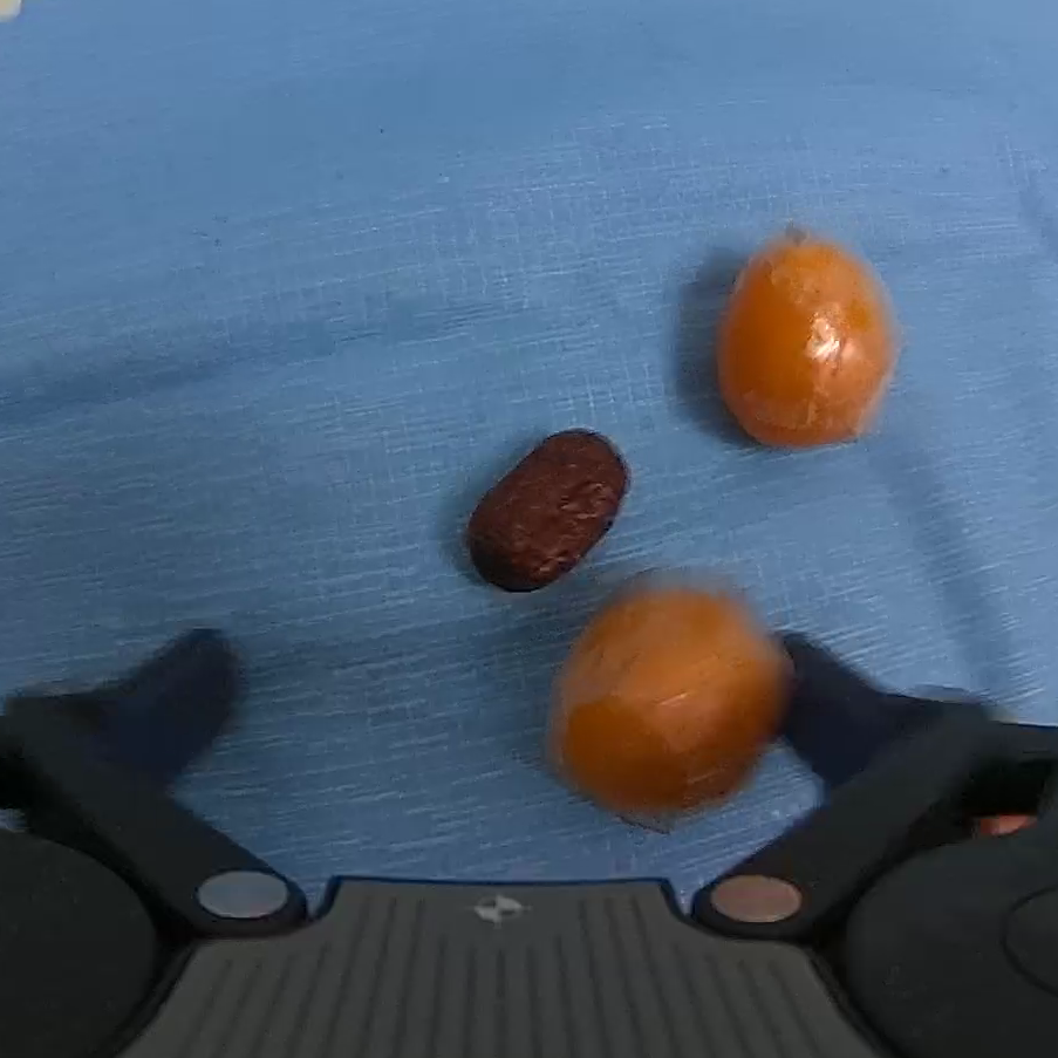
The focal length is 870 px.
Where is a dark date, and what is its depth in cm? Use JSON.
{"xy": [550, 512], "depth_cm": 14.9}
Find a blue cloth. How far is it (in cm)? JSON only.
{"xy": [181, 352], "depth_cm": 17.2}
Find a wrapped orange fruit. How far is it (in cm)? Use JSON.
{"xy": [667, 709], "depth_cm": 12.2}
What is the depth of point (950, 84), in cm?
21.2
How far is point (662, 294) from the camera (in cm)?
18.1
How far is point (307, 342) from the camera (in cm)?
17.4
